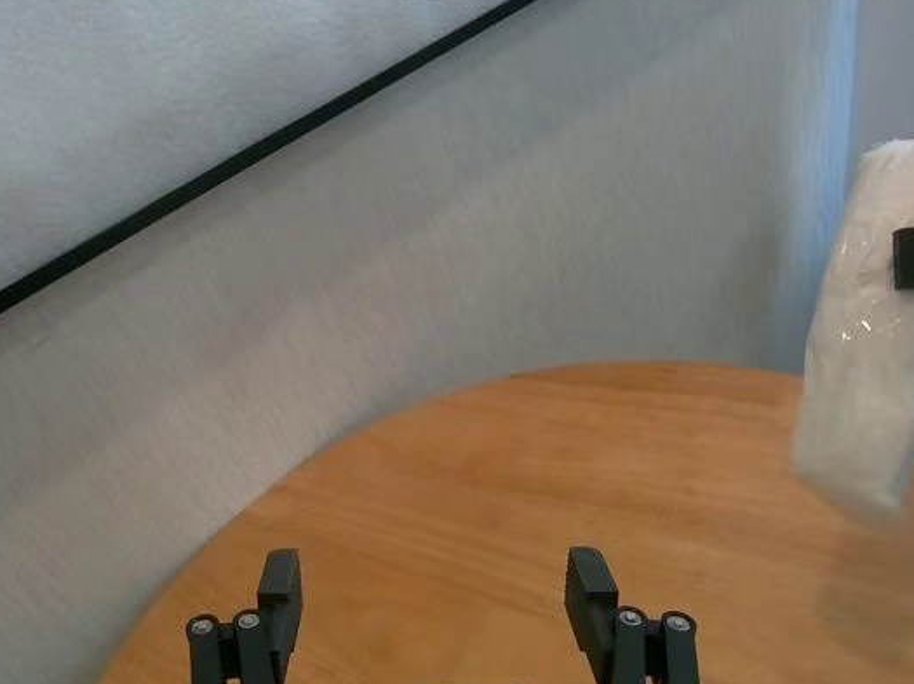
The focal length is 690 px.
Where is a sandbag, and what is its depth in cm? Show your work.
Pixel: (885, 324)
Edges: (861, 508), (911, 141)
Apparent size = √((911 − 861)² + (508 − 141)²) = 370 px
Real size ≈ 12.5 cm
Distance from the camera = focal length × real size / apparent size = 690 × 12.5 / 370 = 23.3 cm
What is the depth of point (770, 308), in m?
1.048
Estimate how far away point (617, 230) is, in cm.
77.1
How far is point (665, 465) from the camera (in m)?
0.439
